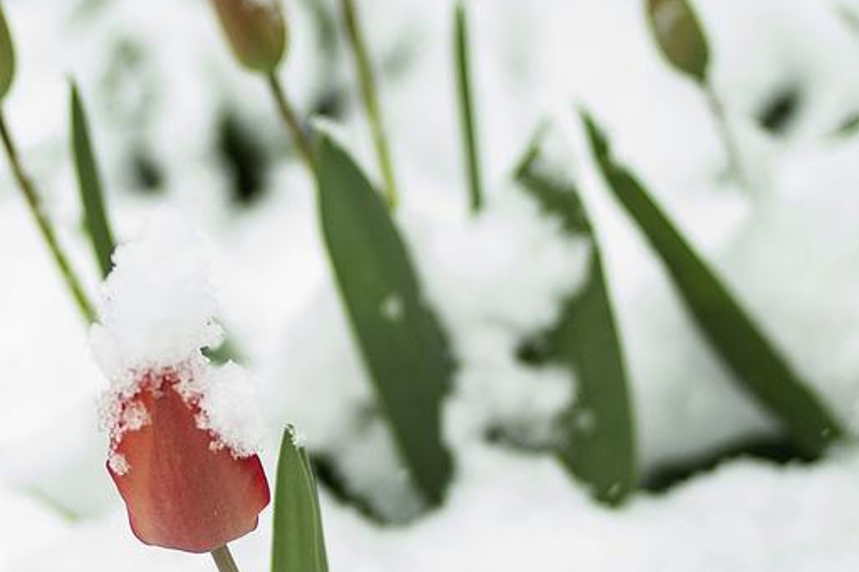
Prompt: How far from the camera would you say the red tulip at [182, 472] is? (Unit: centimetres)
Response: 27 cm

